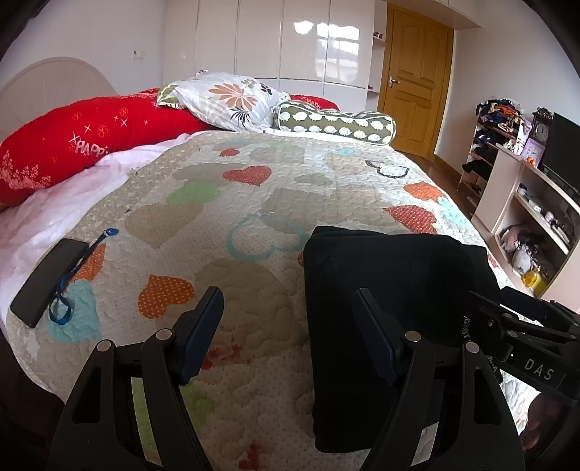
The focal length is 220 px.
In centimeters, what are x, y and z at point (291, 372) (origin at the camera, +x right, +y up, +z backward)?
(0.3, -10.0, -14.3)

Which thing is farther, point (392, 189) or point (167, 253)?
point (392, 189)

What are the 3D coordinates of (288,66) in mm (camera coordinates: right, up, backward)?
(7, 1588, -1649)

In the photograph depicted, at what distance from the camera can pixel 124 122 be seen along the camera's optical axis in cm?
49.5

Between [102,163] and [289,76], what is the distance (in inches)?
73.10

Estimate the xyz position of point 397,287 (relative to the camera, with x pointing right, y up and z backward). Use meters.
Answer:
(0.082, -0.038, -0.149)

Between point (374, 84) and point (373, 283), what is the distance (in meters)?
2.890

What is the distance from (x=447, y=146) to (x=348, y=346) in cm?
319.8

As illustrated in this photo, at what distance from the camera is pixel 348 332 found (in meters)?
0.121

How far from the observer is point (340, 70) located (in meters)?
1.630

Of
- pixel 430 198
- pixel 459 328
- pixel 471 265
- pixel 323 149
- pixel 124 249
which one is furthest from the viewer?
pixel 323 149

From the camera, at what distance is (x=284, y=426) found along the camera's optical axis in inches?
4.33

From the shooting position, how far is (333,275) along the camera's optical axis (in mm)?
153

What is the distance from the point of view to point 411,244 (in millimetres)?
171

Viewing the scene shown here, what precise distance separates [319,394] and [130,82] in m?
2.355

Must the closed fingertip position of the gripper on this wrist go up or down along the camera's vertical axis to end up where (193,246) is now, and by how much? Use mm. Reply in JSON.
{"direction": "up", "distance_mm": 24}

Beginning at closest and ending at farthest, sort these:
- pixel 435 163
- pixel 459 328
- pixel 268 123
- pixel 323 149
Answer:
pixel 459 328 → pixel 323 149 → pixel 268 123 → pixel 435 163

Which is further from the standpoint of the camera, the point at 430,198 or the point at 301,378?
the point at 430,198

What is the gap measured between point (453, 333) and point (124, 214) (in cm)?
44.0

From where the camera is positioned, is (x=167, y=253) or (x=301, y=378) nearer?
(x=301, y=378)

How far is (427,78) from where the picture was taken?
1.905 m

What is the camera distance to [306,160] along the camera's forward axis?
47.3 cm

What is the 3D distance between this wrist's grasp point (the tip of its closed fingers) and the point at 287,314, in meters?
0.063

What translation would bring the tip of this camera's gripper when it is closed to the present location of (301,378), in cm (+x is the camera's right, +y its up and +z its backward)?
(1.1, -6.9, -0.9)

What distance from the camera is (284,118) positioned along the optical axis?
660 mm

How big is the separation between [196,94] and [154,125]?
0.561 feet

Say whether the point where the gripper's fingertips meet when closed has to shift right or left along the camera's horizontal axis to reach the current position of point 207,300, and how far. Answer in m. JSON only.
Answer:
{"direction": "left", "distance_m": 0.037}
